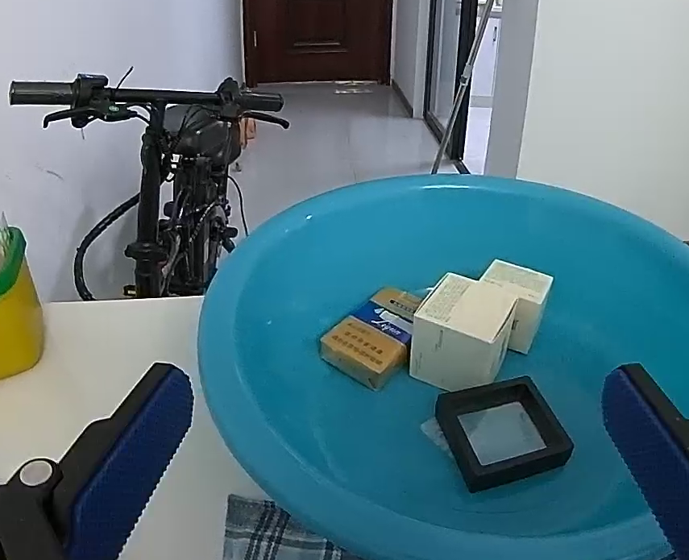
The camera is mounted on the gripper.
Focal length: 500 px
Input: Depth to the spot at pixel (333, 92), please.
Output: approx. 3802 millimetres
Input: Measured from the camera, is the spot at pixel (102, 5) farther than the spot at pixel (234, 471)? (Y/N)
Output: Y
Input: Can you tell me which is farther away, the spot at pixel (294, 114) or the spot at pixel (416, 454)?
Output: the spot at pixel (294, 114)
